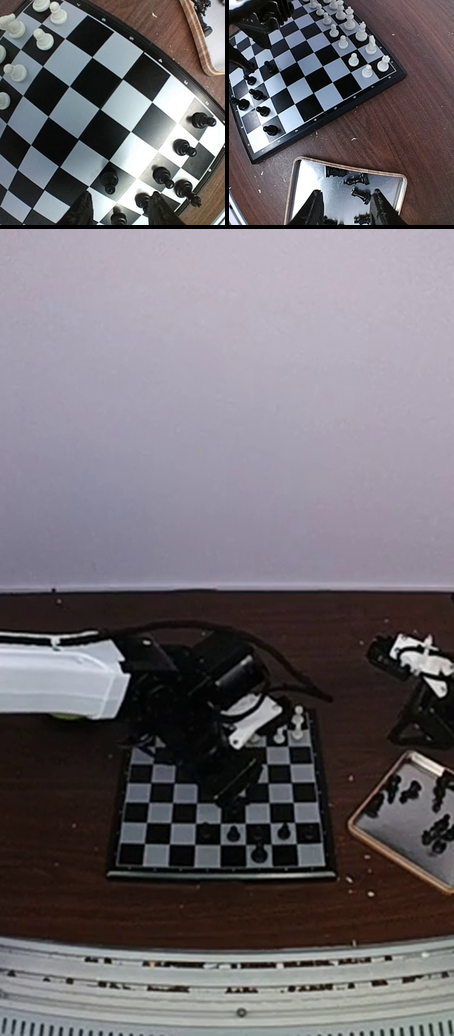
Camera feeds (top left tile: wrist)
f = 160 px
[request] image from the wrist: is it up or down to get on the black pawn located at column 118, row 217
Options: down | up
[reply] down
